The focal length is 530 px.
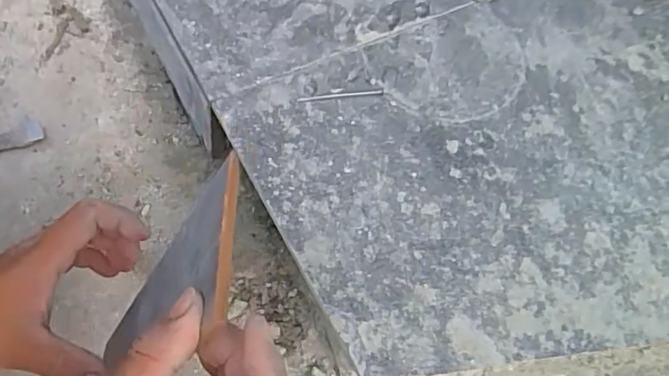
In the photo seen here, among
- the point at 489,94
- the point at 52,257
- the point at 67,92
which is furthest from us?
the point at 67,92

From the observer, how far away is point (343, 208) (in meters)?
0.425

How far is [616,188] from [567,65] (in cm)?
12.9

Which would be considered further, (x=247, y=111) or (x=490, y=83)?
(x=490, y=83)

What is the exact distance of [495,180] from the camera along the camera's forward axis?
1.511 ft

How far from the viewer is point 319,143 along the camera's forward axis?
17.67 inches

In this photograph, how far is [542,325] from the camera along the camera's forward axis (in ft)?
1.344

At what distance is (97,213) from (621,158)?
1.410 ft

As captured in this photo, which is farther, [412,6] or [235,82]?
[412,6]

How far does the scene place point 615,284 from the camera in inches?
17.13

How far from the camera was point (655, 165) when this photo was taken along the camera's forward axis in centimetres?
49.5

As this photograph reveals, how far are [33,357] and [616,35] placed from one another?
0.576 metres

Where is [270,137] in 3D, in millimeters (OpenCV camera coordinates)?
(-56, -43, 445)

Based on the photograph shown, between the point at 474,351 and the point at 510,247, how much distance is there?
0.293ft

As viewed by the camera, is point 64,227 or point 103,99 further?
point 103,99

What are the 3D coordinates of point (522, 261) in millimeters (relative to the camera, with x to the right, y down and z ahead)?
(140, 56, 431)

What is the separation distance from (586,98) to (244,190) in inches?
12.85

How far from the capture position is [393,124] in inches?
18.48

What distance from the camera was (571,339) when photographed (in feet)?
1.341

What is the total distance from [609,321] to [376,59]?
282mm

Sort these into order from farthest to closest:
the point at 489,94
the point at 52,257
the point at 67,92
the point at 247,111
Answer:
the point at 67,92 > the point at 489,94 > the point at 247,111 > the point at 52,257

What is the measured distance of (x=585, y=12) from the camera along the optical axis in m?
0.574

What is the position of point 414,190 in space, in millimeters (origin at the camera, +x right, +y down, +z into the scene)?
(62, 2, 443)
